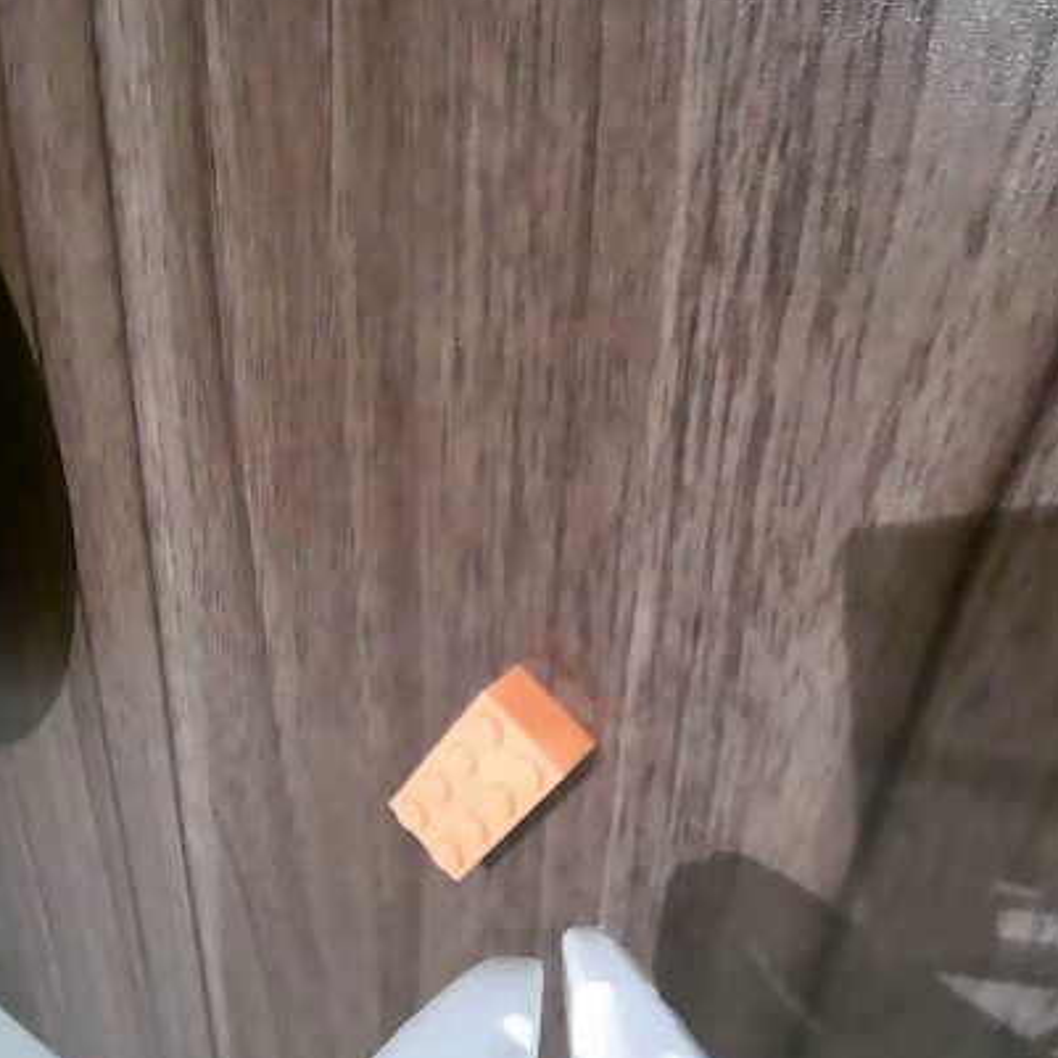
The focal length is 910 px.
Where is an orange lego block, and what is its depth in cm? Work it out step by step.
Location: (505, 755)
Edges: (448, 735), (527, 813)
Apparent size = sqrt((527 - 448)**2 + (813 - 735)**2) = 111 px
True size ~ 1.6 cm
Depth = focal length * true size / apparent size = 910 * 1.6 / 111 = 13.1 cm
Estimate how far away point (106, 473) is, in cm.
18.5
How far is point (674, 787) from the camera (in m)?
0.129
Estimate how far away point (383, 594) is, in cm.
15.0
